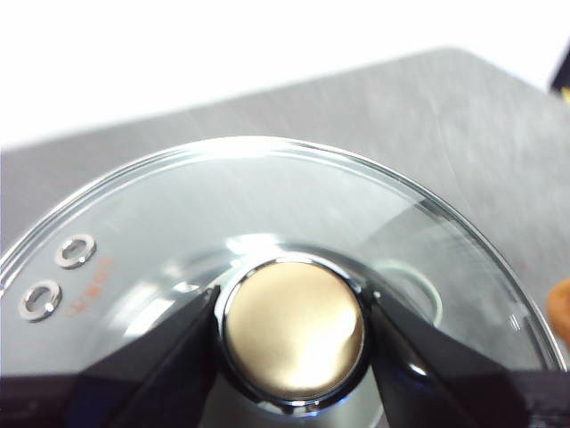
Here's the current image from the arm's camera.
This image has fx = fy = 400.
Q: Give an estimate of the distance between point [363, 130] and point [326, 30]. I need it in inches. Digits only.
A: 8.6
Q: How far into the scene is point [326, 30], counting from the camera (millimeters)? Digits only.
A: 763
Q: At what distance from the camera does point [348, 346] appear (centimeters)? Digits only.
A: 10.1
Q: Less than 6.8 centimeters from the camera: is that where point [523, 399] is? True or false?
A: True.
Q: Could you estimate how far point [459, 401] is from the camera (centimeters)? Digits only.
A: 7.1
